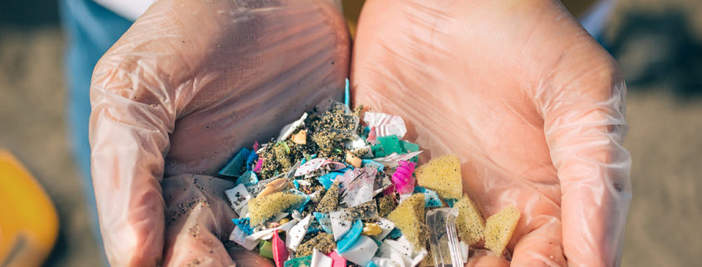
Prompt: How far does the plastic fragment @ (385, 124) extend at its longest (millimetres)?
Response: 18 mm

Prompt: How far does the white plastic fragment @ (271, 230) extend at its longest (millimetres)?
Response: 16 mm

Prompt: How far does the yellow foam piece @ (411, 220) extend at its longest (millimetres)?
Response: 18 mm

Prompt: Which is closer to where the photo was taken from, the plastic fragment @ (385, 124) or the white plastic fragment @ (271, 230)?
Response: the white plastic fragment

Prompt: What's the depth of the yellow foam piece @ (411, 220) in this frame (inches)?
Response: 6.5 in

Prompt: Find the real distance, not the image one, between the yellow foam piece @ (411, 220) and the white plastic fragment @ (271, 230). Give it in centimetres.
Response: 4.6 cm

